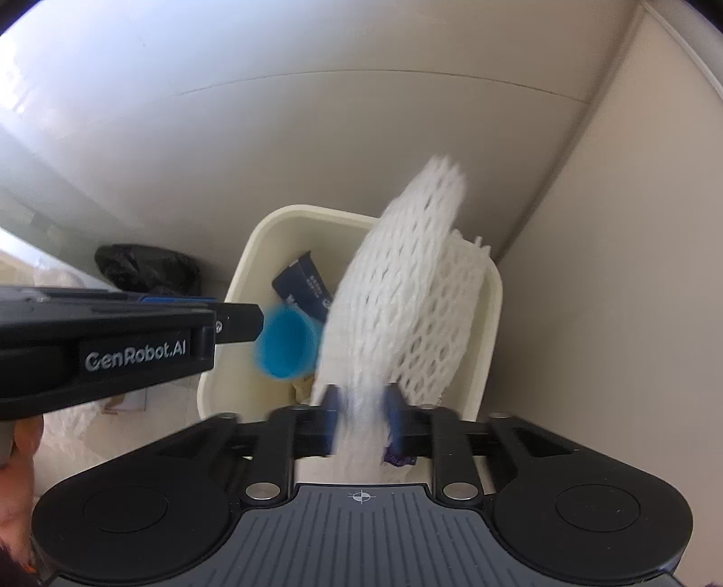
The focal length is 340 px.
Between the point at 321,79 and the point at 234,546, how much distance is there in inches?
10.35

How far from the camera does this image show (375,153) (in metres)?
0.28

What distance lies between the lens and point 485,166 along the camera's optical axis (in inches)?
10.75

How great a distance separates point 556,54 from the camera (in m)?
0.14

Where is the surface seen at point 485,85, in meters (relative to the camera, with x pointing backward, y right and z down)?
(-0.187, 0.085, -0.161)

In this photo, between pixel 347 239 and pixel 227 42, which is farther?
pixel 347 239

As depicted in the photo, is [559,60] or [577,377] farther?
[577,377]

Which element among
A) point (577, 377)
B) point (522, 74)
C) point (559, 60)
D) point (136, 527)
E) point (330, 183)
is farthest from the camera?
point (330, 183)

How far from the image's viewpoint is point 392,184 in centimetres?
32.3

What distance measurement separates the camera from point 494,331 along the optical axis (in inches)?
9.58

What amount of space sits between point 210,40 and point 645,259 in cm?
30.8

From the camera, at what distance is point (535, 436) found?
0.07 meters

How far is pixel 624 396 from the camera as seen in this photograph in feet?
0.49

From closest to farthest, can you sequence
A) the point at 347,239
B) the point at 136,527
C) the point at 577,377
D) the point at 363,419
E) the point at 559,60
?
the point at 136,527
the point at 363,419
the point at 559,60
the point at 577,377
the point at 347,239

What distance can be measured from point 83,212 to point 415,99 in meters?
0.55

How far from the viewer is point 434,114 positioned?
0.742 ft

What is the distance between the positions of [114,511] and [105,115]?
0.36 metres

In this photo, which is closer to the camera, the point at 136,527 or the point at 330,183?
the point at 136,527

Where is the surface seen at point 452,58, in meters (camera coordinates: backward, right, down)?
(-0.171, 0.058, -0.168)

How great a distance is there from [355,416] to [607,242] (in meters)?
0.19

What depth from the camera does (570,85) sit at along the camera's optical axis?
6.45 inches

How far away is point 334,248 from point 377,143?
0.10 metres

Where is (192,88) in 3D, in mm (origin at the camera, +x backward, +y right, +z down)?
(-203, -139, -183)
